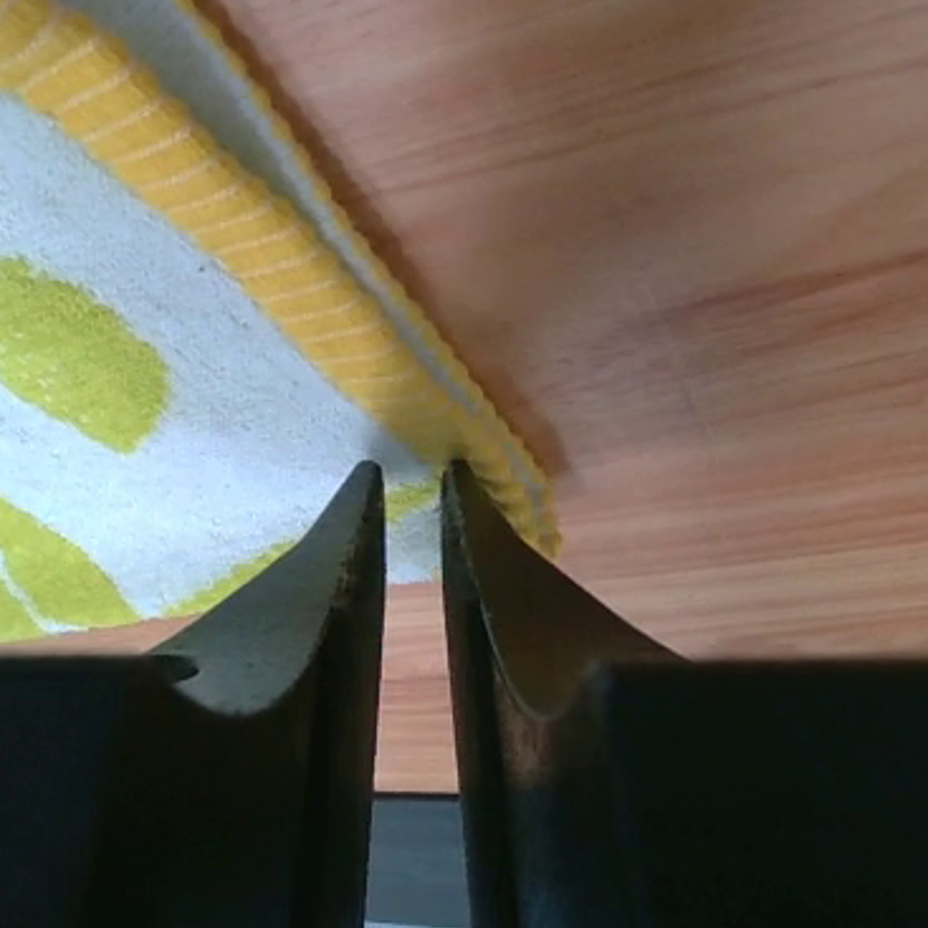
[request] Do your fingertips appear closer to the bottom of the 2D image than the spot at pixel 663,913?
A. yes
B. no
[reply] B
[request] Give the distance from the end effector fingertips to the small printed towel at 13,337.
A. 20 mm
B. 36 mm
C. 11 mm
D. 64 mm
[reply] D
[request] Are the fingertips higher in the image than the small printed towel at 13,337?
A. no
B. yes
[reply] A
